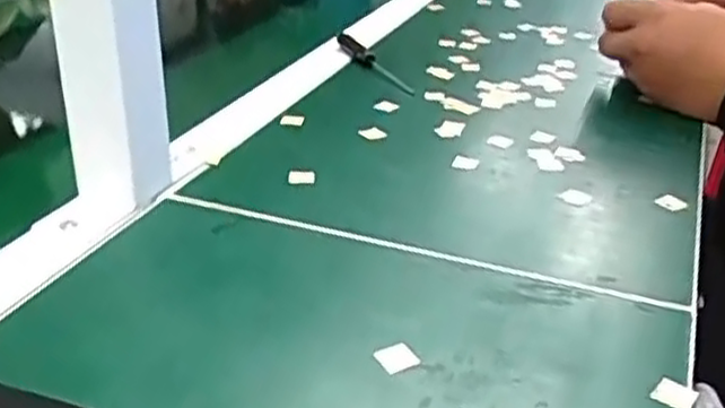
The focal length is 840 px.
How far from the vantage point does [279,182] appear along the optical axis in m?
0.523

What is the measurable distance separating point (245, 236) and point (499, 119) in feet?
0.823

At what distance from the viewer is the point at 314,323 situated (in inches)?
15.40

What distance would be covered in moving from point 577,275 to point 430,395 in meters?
0.125

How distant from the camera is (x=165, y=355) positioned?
369mm

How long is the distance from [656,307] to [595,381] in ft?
0.235

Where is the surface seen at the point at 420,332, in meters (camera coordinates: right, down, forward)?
(0.026, 0.059, 0.383)

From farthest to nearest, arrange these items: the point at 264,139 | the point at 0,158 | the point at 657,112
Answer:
the point at 0,158 > the point at 657,112 > the point at 264,139

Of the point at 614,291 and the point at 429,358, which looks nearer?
the point at 429,358

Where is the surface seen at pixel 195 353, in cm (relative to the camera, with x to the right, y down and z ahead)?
(-7.3, 6.5, 37.1)

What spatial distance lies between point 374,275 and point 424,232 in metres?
0.046

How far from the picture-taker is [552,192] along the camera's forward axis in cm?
52.5

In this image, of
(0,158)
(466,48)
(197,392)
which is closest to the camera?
(197,392)

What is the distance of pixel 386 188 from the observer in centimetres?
50.9

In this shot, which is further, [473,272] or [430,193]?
[430,193]

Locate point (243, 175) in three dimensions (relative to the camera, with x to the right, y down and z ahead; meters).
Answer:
(-0.075, -0.018, 0.528)

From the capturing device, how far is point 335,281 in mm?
421

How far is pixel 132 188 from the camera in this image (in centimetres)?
47.0

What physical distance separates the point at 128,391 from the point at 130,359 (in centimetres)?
2.2

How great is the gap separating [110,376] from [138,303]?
5.4cm

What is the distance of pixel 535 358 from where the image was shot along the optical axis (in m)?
0.370

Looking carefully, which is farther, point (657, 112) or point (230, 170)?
point (657, 112)

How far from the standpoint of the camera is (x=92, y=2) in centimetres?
42.6
